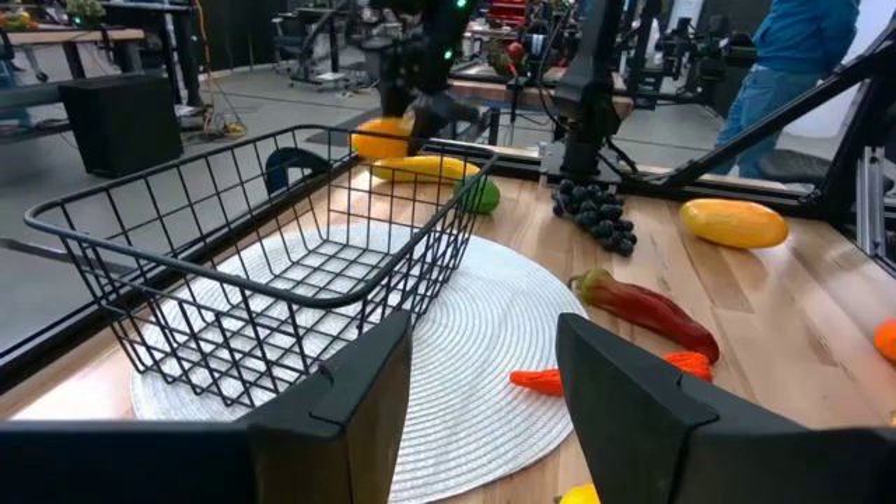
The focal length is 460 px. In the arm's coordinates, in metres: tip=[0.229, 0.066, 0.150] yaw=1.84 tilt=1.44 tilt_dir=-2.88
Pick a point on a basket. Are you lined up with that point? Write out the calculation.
Basket: pixel (269, 263)
Spot straight below the gripper: below the image
Error right in the image ≈ -0.187 m
Error up in the image ≈ 0.315 m
Image right, in the arm's axes = (cos(yaw), sin(yaw)) = (cos(1.84), sin(1.84)) = (-0.266, 0.964)
Image up, in the arm's axes = (-sin(yaw), cos(yaw)) = (-0.964, -0.266)
Move = error right · image right + error up · image up = -0.187 · (-0.266, 0.964) + 0.315 · (-0.964, -0.266) = (-0.254, -0.264) m
Goal = tip + move = (0.229, 0.066) + (-0.254, -0.264) = (-0.025, -0.198) m
Length of the move = √((-0.254)² + (-0.264)²) = 0.366 m
Lined up (within 0.02 m)? 0.366 ≥ 0.02, so no
